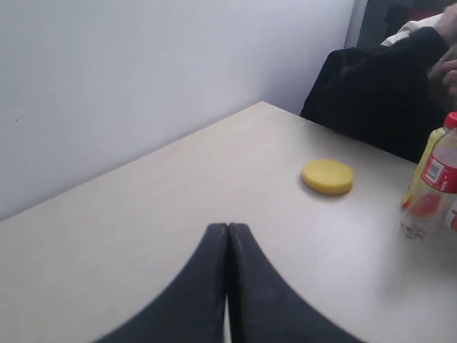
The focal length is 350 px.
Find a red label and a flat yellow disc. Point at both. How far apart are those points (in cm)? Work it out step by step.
Red label: at (437, 187), depth ≈ 52.1 cm
Flat yellow disc: at (328, 177), depth ≈ 69.3 cm
Offset across the image ≈ 11.0 cm
Depth offset = 69.3 - 52.1 = 17.2 cm
Total distance = √(offset across the image² + depth offset²) = √(11.0² + 17.2²) = 20.4 cm
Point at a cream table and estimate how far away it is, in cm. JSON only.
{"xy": [178, 193], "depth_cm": 67.2}
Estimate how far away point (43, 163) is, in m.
0.60
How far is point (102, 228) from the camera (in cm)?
58.5
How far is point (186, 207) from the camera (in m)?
0.64
